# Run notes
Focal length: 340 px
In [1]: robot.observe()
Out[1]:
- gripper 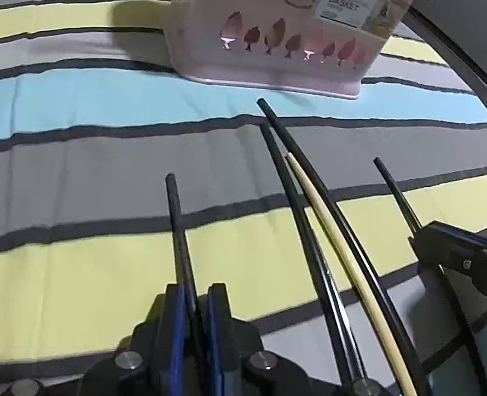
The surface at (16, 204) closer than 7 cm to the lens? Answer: No
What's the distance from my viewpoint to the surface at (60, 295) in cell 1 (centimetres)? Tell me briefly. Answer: It's about 10.5 cm away.
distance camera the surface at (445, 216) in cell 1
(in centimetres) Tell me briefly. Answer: That's 20.3 cm.
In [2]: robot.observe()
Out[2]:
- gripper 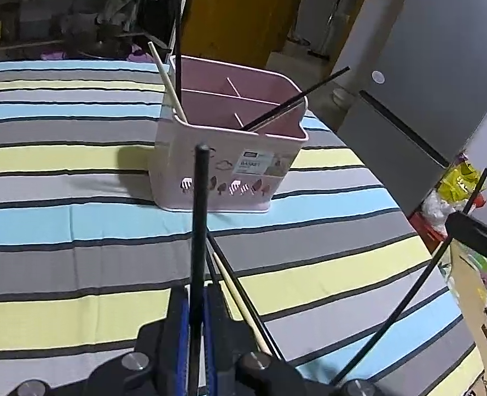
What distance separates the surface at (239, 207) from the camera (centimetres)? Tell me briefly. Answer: Looks like 39.4 cm.
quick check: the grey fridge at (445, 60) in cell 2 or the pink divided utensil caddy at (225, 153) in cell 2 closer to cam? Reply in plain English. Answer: The pink divided utensil caddy, by the look of it.
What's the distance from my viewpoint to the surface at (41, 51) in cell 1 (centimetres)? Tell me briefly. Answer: The depth is 16.6 cm.
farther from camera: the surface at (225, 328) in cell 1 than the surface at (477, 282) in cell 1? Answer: No
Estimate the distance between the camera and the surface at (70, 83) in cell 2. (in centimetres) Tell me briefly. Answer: 48.1 cm or so.
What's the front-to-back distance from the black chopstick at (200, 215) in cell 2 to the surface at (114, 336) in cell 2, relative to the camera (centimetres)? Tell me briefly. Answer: That's about 13.8 cm.
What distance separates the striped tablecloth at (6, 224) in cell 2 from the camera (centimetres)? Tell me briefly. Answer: The depth is 26.4 cm.
